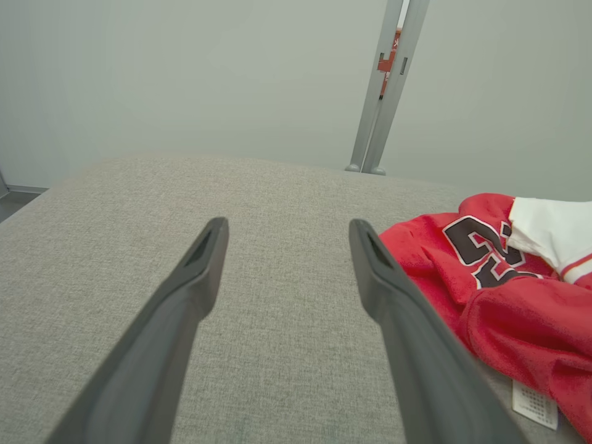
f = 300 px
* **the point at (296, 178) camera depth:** 41.0 centimetres
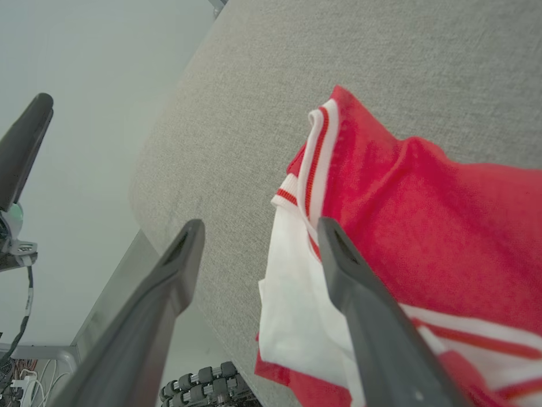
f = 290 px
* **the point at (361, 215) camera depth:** 14.3 centimetres
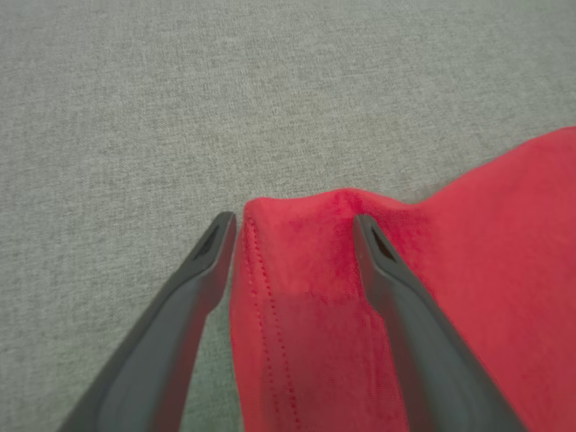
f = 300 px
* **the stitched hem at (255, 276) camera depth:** 10.6 centimetres
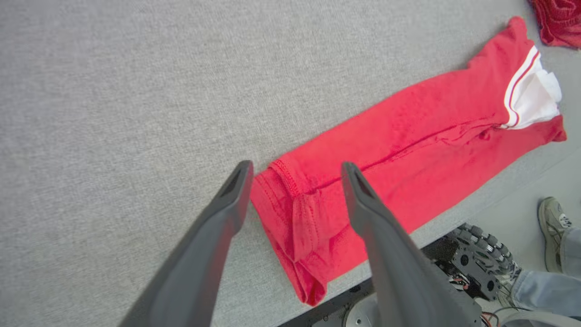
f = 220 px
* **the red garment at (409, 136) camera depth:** 22.0 centimetres
